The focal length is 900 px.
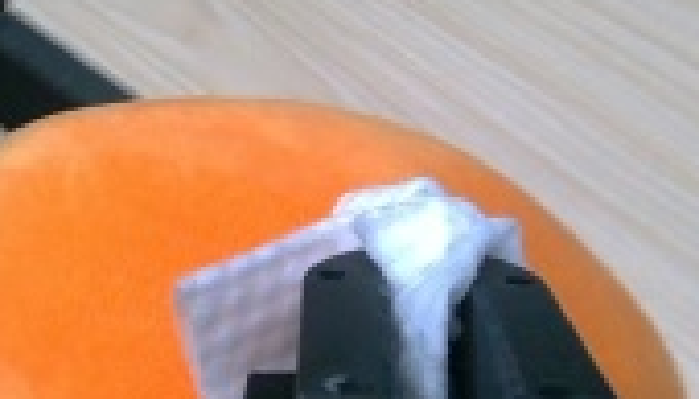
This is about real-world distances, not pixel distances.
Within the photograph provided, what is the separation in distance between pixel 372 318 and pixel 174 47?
0.943 ft

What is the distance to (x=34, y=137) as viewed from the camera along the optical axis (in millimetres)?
138

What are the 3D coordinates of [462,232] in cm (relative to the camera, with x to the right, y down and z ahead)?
(1.3, 0.4, 10.4)

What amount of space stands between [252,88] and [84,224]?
217 mm

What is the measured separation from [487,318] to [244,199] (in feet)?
0.156

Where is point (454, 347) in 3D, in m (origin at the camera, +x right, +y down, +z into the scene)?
(0.011, 0.016, 0.095)

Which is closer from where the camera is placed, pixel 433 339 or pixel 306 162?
pixel 433 339

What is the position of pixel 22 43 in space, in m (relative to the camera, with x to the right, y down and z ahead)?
(-0.060, -0.029, 0.165)

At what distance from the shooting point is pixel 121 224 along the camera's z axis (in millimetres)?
121

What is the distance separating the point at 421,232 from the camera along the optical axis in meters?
0.104

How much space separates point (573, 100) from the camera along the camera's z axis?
32.2 centimetres

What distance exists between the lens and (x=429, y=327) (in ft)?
0.311

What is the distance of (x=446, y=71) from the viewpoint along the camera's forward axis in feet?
1.104

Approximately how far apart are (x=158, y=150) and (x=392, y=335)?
5.9cm

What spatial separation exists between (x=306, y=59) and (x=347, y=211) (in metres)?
0.239

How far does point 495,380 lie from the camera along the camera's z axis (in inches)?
3.13

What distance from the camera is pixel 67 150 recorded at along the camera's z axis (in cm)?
13.4

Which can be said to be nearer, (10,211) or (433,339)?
(433,339)

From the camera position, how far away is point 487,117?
1.043 feet

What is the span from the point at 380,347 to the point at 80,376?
4.4cm
